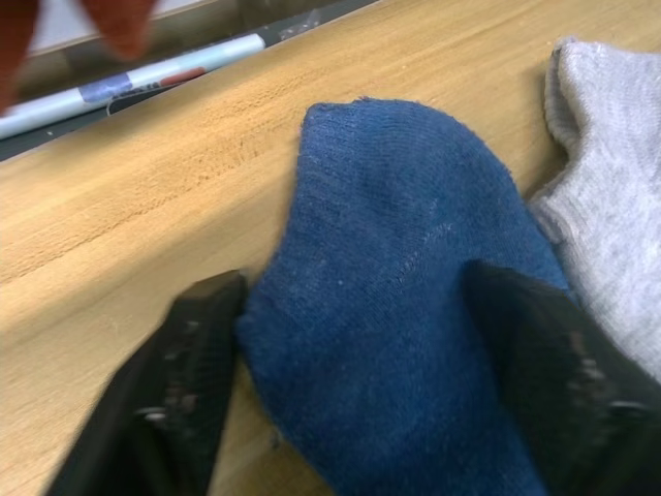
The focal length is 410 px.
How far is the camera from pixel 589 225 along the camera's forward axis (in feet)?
0.360

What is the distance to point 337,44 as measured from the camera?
0.450 feet

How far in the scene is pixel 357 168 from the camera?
11.1 centimetres

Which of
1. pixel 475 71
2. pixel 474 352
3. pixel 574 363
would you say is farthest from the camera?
pixel 475 71

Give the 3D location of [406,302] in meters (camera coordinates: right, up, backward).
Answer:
(0.019, -0.013, -0.100)

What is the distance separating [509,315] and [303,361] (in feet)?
0.137

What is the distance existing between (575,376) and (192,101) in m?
0.117

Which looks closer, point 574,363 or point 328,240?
point 574,363

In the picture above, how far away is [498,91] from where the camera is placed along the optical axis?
5.51 inches

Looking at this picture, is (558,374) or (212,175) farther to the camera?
(212,175)

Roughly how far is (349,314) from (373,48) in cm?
9.7

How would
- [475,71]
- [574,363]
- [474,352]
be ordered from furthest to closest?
1. [475,71]
2. [474,352]
3. [574,363]

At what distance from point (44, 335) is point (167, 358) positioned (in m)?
0.053

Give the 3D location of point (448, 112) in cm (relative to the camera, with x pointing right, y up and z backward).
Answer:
(4.0, 4.4, -13.4)

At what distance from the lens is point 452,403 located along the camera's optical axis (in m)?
0.087

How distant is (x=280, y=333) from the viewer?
0.085 metres

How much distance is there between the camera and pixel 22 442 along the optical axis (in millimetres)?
88

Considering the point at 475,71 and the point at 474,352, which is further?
the point at 475,71

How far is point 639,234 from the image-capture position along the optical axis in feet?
0.359

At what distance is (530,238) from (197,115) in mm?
100

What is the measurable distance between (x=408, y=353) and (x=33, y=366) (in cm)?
8.5

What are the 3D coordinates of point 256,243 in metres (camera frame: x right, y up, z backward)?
(-0.019, 0.001, -0.110)

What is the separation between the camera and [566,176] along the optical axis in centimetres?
11.7
